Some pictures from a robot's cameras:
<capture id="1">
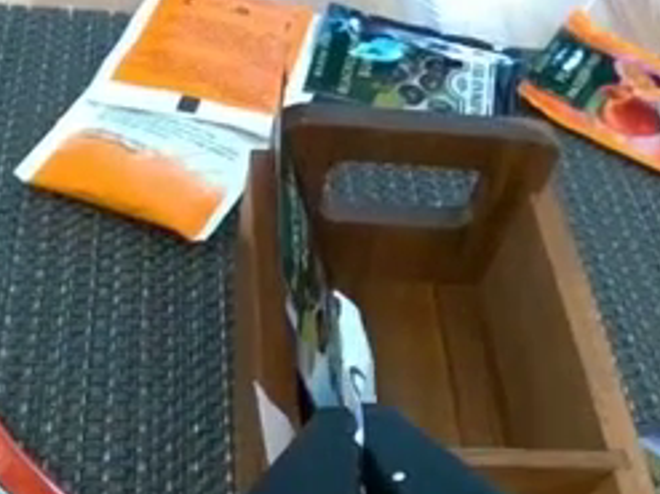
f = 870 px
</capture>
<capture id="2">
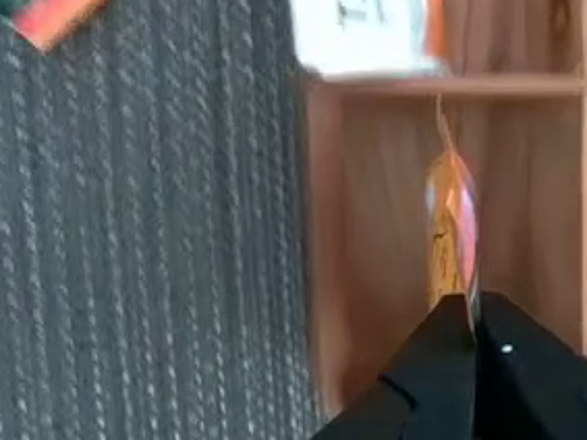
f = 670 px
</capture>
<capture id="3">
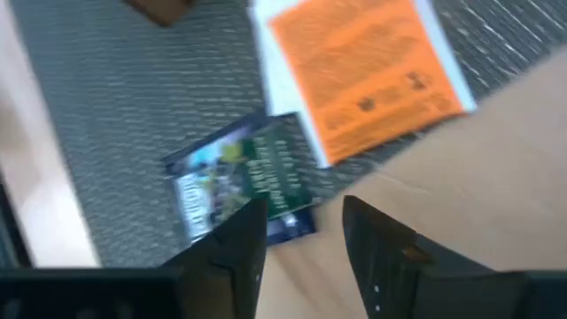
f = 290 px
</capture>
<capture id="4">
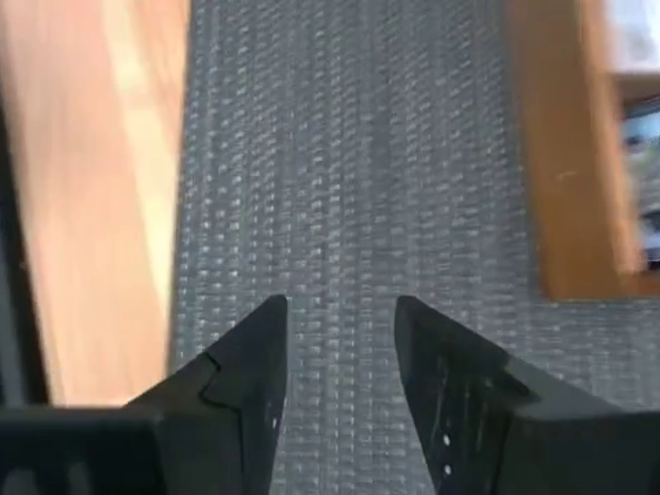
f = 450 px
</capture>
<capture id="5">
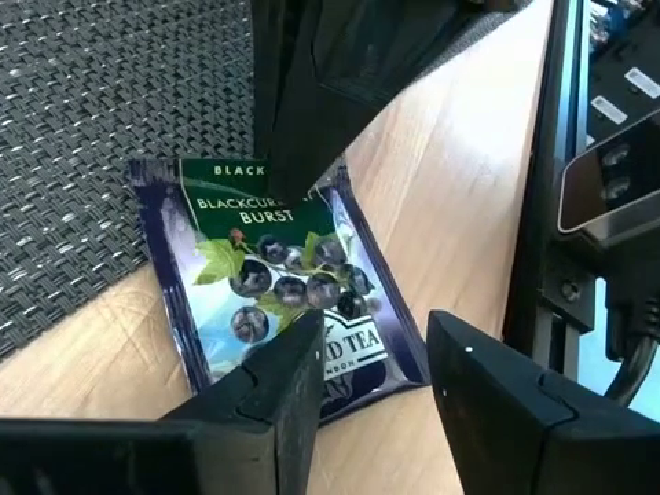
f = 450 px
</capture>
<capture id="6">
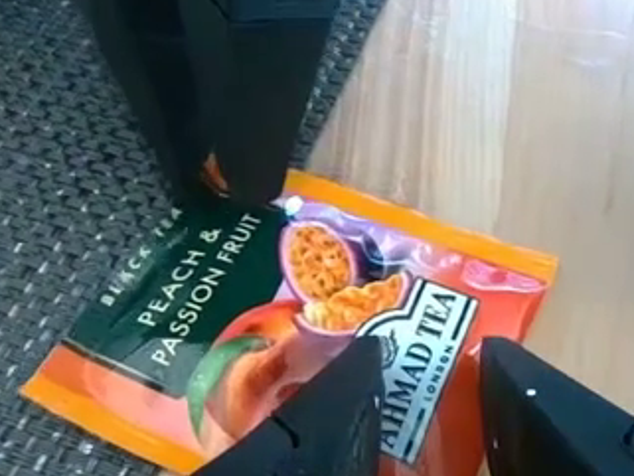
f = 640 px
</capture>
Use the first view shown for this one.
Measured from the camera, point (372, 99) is 0.312 m away.
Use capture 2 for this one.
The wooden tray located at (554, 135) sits 0.180 m from the camera.
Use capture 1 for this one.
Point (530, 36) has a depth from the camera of 0.367 m.
